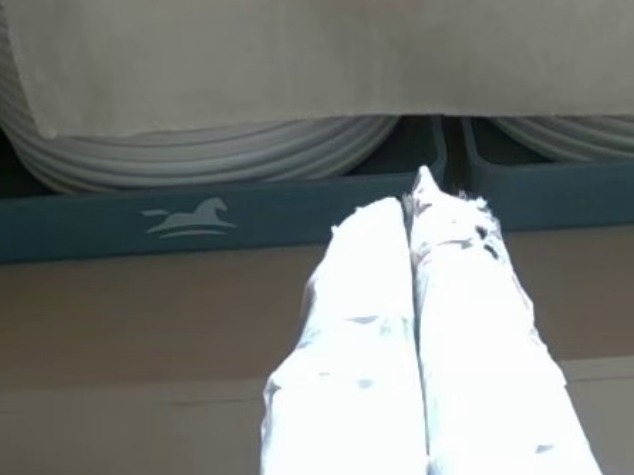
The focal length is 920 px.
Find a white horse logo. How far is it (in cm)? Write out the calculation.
Location: (181, 223)
Endpoints: (147, 229), (219, 215)
Apparent span = √((219 - 147)² + (229 - 215)²) = 73 px
Physical span ≈ 3.6 cm
Distance = focal length × physical span / apparent span = 920 × 3.6 / 73 = 45.4 cm
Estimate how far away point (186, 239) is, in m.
0.448
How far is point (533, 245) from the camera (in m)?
0.442
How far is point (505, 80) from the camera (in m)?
0.393
